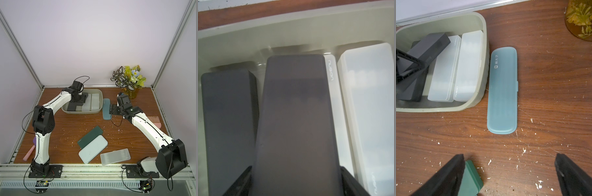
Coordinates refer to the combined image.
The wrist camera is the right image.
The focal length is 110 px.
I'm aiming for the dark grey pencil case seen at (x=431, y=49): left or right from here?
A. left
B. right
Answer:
A
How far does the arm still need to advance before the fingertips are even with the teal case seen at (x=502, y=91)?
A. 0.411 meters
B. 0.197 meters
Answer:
B
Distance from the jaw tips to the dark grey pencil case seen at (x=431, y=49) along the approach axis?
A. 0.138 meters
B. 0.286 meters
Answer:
B
